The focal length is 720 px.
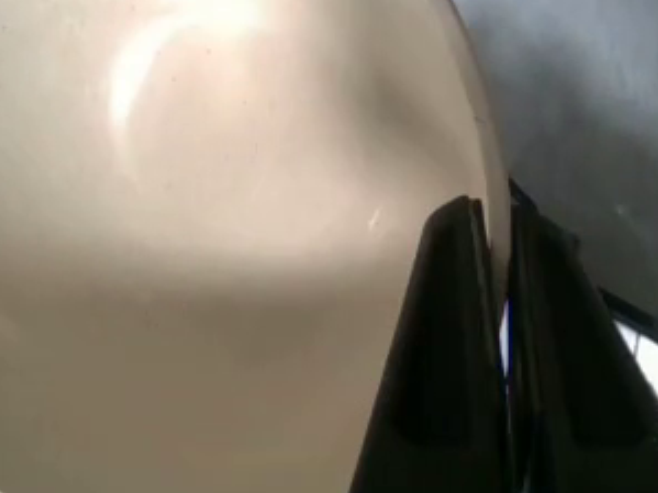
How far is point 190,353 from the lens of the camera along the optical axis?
0.208m

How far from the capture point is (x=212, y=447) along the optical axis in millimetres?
190

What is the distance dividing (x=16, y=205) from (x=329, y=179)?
0.083m

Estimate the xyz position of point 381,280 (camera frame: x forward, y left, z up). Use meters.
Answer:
(0.188, -0.014, -0.009)

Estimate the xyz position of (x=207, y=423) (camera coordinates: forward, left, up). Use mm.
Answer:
(196, 31, -46)

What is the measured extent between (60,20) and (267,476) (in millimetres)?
124

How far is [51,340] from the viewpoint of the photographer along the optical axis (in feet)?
0.667

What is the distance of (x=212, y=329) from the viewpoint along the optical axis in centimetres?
21.0

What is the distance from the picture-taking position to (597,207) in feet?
2.094

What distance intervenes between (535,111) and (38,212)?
52.8 cm

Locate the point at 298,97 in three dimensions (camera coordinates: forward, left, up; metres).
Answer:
(0.194, 0.007, 0.039)

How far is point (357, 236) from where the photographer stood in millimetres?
195

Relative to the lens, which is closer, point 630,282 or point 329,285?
point 329,285

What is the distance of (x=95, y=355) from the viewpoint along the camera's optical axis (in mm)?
204

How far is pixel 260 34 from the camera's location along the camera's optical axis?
0.619 ft

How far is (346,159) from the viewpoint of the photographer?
19.1cm

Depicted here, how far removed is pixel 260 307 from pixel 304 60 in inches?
2.72

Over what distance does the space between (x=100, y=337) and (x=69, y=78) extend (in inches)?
2.72

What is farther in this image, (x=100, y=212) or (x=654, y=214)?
(x=654, y=214)

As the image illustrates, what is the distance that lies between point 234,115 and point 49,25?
4.9cm
